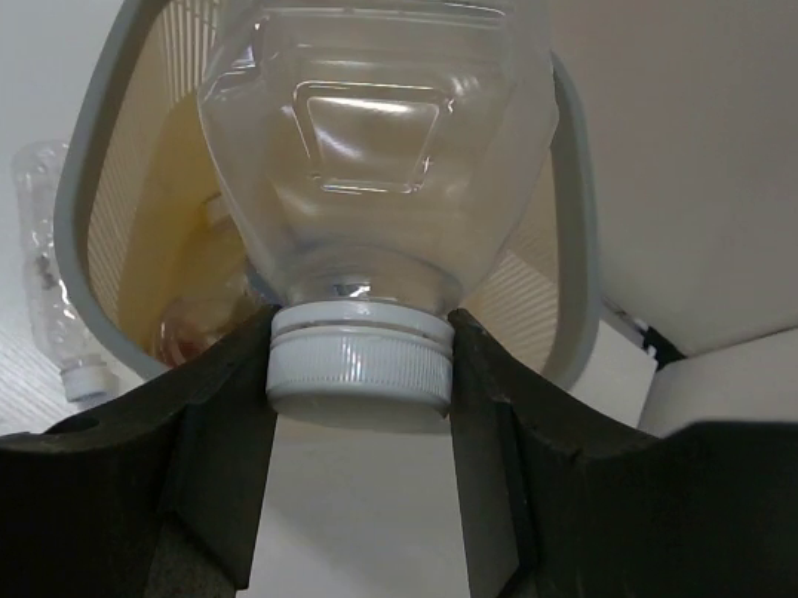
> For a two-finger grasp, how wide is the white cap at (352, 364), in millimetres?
I'd put it at 38 millimeters.
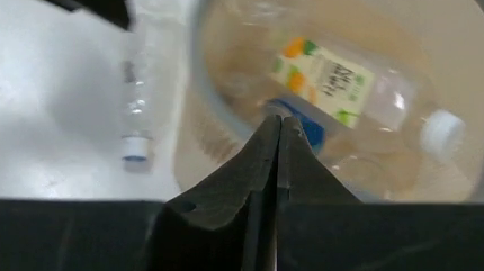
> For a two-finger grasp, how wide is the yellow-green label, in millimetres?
I'd put it at 49 millimeters.
